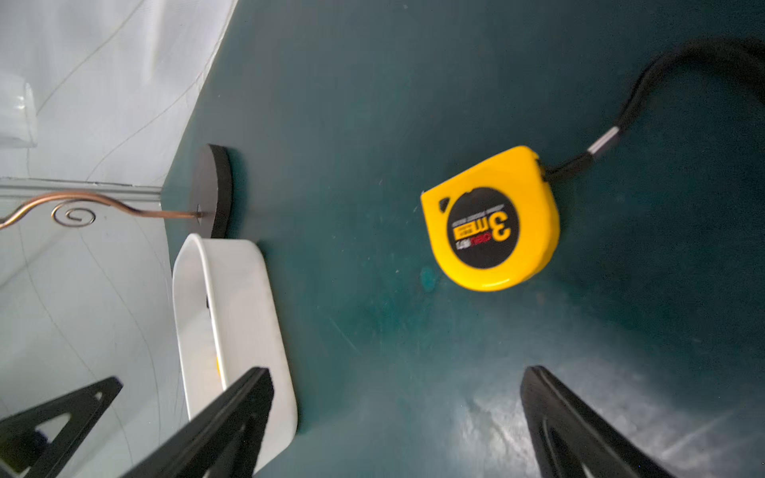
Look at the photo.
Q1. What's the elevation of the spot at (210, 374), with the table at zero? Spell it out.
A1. four centimetres

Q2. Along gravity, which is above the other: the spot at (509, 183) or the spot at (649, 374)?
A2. the spot at (509, 183)

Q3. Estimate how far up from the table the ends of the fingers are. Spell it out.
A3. eight centimetres

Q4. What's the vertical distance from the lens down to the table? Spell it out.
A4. fifteen centimetres

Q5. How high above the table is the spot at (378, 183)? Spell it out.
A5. zero centimetres

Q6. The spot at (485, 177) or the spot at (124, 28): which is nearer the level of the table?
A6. the spot at (485, 177)

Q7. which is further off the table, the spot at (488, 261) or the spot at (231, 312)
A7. the spot at (231, 312)

